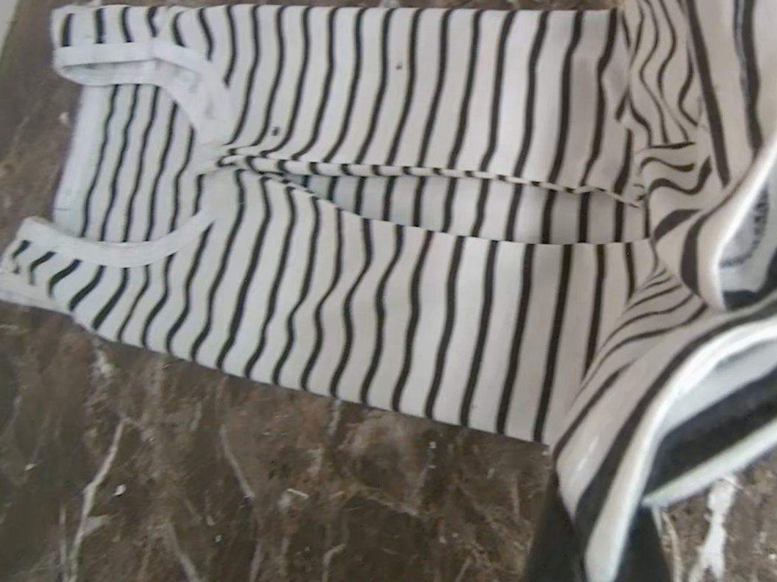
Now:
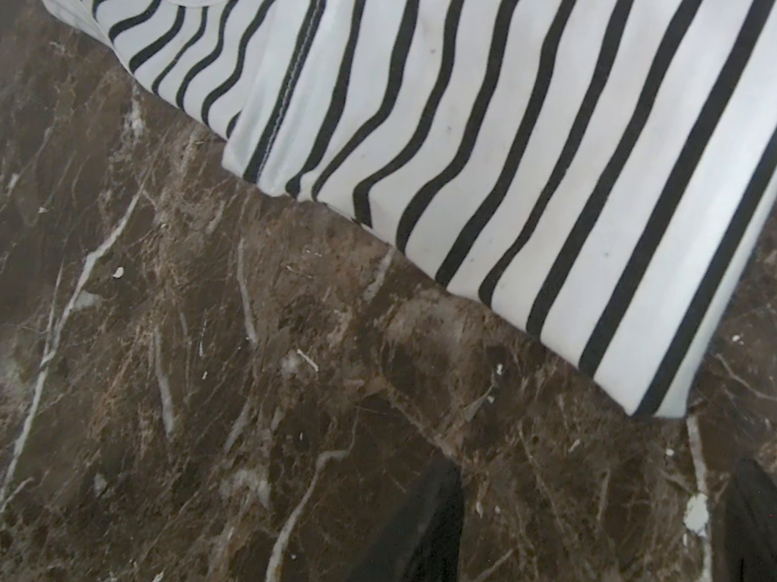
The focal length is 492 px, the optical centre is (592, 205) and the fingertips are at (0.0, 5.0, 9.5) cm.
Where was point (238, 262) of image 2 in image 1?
[223, 443]
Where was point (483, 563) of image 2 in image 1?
[454, 574]
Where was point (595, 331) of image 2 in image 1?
[500, 402]
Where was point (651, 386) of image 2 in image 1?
[536, 421]
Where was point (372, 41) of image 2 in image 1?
[290, 263]
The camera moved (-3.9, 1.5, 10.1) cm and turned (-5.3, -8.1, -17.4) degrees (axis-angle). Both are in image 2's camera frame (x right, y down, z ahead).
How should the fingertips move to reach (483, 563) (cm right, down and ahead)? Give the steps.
Same point in image 1: (454, 574)
Lens distortion: small
Without the rotation = (454, 574) rotated by (5.3, 8.1, 17.4) degrees = (445, 453)
Parallax in y = 453 − 563 = -110 px
Pixels from centre = 453 − 205 = 248 px
Depth = (focal length × move down − pixels from centre × move ahead) / parallax = (492 × 1.5 − 248 × 10.1) / (-110) = (738 − 2504.8) / (-110) = -1766.8 / (-110) = 16.1 cm
Right of the camera ≈ -3.5 cm
Down from the camera ≈ 11.0 cm
Offset = (right, down, depth) − fingertips = (-3.5, 11.0, 16.1) − (0.0, 5.0, 9.5) = (-3.5, 6.0, 6.6) cm
Is that point where the fingertips would close? no
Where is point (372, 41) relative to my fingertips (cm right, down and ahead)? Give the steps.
Same point in image 1: (290, 263)
Lens distortion: small, but non-square pixels can throw off triangulation
Estimated depth ≈ 18.0 cm
Right of the camera ≈ -8.1 cm
Down from the camera ≈ -5.6 cm
Offset = (right, down, depth) − fingertips = (-8.1, -5.6, 18.0) − (0.0, 5.0, 9.5) = (-8.1, -10.6, 8.5) cm
Is that point where the fingertips would close? no
